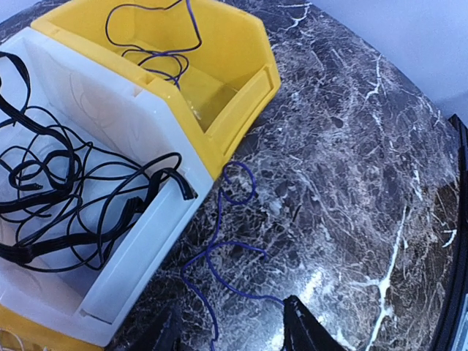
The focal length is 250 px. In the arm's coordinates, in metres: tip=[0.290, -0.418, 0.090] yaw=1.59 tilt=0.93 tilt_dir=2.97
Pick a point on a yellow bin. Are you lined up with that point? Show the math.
Yellow bin: pixel (229, 82)
Where the gripper would land, going straight down: (206, 305)
Error right in the picture ≈ 0.013 m
Error up in the picture ≈ 0.191 m
Picture right, in the arm's axes = (cos(yaw), sin(yaw)) = (cos(1.59), sin(1.59)) = (-0.019, 1.000)
Picture up, in the arm's axes = (-sin(yaw), cos(yaw)) = (-1.000, -0.019)
Move = error right · picture right + error up · picture up = 0.013 · (-0.019, 1.000) + 0.191 · (-1.000, -0.019) = (-0.191, 0.009) m
New position = tip + move = (0.290, -0.418) + (-0.191, 0.009) = (0.099, -0.409) m
Distance to move = √((-0.191)² + 0.009²) = 0.191 m
Lined up (within 0.02 m)? 0.191 ≥ 0.02, so no
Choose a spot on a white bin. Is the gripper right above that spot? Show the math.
White bin: pixel (83, 303)
Where the gripper would land, going straight down: (206, 305)
Error right in the picture ≈ -0.069 m
Error up in the picture ≈ -0.004 m
Picture right, in the arm's axes = (cos(yaw), sin(yaw)) = (cos(1.59), sin(1.59)) = (-0.019, 1.000)
Picture up, in the arm's axes = (-sin(yaw), cos(yaw)) = (-1.000, -0.019)
Move = error right · picture right + error up · picture up = -0.069 · (-0.019, 1.000) + (-0.004) · (-1.000, -0.019) = (0.005, -0.069) m
New position = tip + move = (0.290, -0.418) + (0.005, -0.069) = (0.295, -0.487) m
Distance to move = √(0.005² + (-0.069)²) = 0.069 m
Lined up (within 0.02 m)? 0.069 ≥ 0.02, so no
